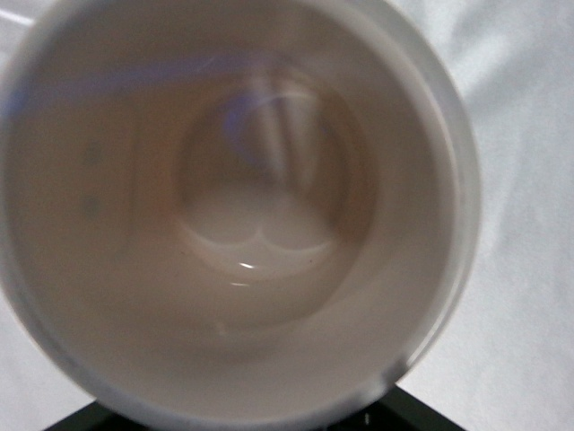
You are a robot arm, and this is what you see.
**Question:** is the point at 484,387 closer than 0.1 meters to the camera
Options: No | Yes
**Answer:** No

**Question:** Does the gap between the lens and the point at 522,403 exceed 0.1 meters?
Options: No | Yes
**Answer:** Yes

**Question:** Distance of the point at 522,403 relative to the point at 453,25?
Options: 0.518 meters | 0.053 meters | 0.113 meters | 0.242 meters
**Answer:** 0.242 meters

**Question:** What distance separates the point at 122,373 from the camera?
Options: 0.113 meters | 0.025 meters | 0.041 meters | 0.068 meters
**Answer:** 0.068 meters

